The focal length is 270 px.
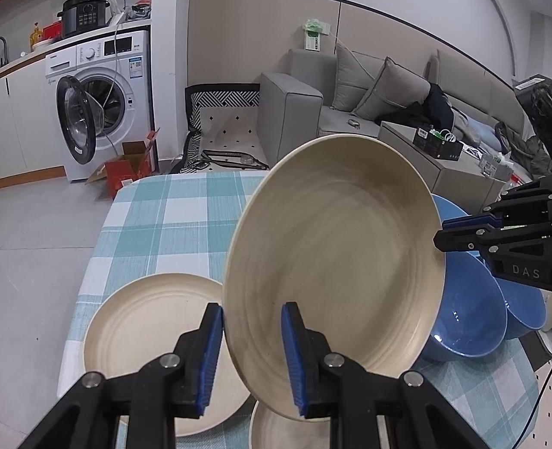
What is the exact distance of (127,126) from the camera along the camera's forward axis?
1188 mm

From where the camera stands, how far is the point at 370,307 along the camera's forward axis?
18.5 cm

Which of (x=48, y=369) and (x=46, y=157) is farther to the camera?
(x=46, y=157)

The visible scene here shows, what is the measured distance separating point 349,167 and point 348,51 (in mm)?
1687

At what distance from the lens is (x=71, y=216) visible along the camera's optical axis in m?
1.055

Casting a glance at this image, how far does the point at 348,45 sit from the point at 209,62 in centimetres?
101.6

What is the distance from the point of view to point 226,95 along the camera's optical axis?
170.6 cm

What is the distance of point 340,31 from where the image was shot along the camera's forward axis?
1518mm

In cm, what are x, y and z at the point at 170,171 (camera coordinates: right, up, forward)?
(-57.8, 30.0, 137.1)

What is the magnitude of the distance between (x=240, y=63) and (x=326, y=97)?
64.3 cm

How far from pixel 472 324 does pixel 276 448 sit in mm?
296

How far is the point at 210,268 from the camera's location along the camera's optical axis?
1.161ft

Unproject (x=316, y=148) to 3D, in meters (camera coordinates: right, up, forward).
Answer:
(0.024, 0.044, 0.149)

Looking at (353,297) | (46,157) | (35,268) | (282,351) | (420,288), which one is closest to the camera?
(282,351)

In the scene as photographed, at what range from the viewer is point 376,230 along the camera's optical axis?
0.631 feet

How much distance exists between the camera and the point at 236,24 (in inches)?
55.06

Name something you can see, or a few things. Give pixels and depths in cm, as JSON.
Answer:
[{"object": "worktop", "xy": [168, 222], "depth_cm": 42.0}]

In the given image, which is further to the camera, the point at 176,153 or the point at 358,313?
the point at 176,153
